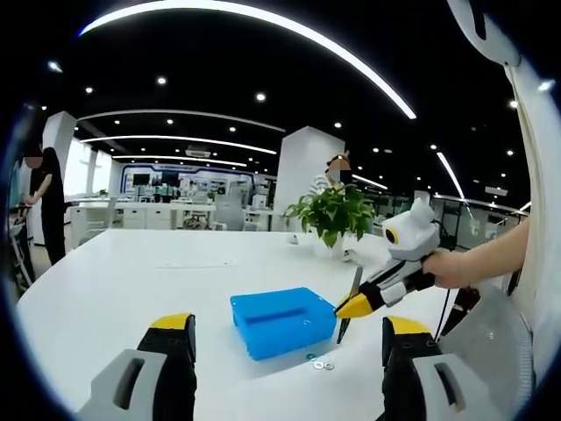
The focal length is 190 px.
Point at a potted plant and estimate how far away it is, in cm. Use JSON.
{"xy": [339, 210], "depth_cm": 73.3}
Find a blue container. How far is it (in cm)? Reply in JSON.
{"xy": [277, 322], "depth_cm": 32.1}
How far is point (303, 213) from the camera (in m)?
0.83
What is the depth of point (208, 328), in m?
0.27
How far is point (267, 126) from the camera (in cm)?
351.2
